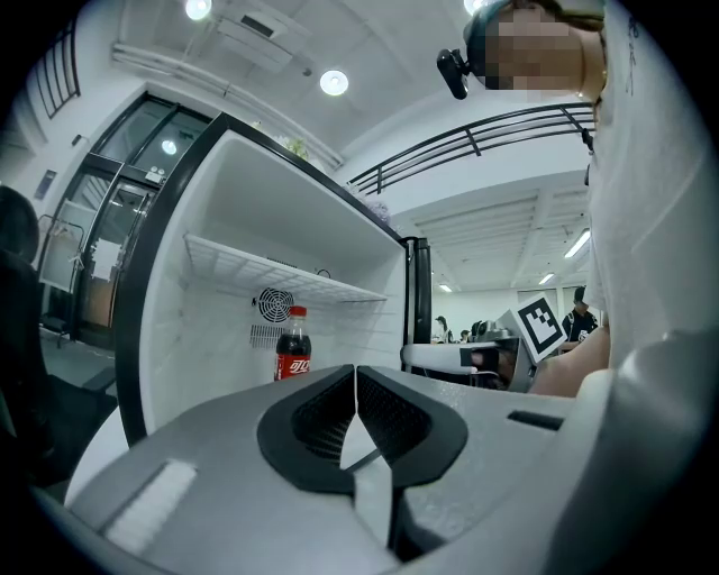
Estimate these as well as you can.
closer: the spot at pixel 383,409 or the spot at pixel 401,216: spot at pixel 383,409
the spot at pixel 375,385 depth from viewpoint (cm): 8.6
closest between the spot at pixel 234,321 and the spot at pixel 351,130: spot at pixel 234,321
the spot at pixel 307,349 depth from viewpoint (cm): 27.4
